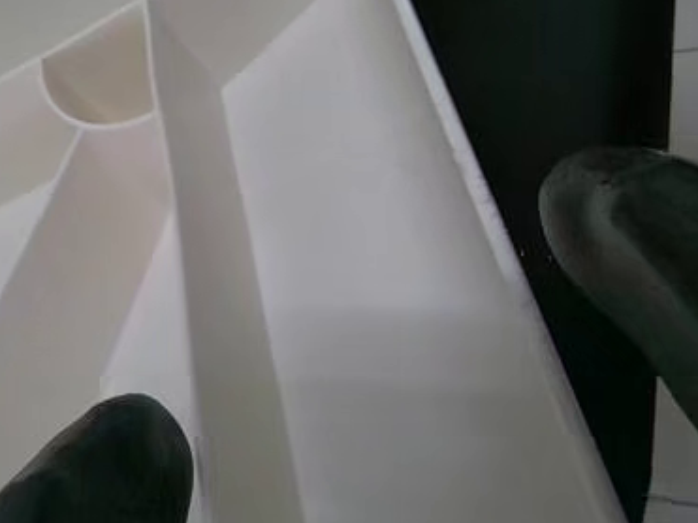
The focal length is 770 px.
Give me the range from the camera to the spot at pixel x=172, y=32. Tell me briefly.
Roughly 187 millimetres from the viewpoint.
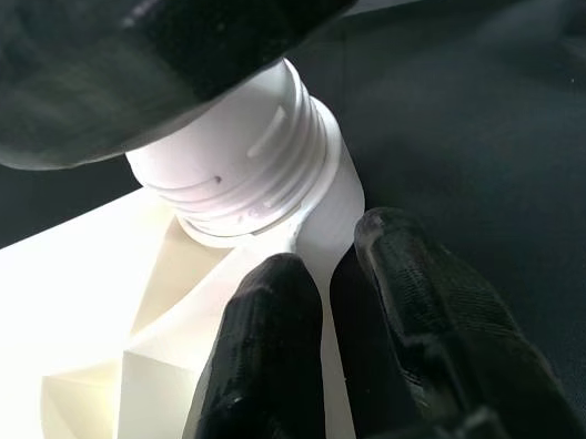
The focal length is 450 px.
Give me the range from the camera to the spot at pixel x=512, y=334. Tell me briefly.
Roughly 59 millimetres from the viewpoint.
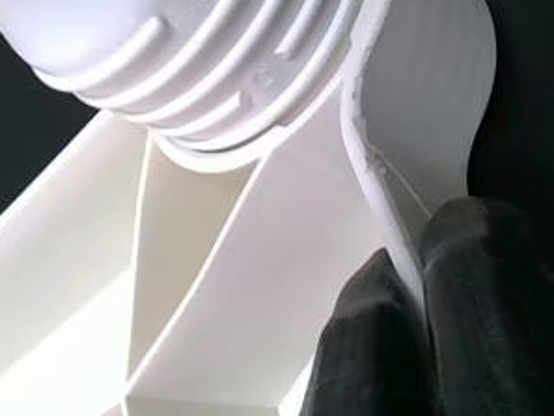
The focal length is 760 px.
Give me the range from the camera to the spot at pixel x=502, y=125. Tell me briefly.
Roughly 138 millimetres from the viewpoint.
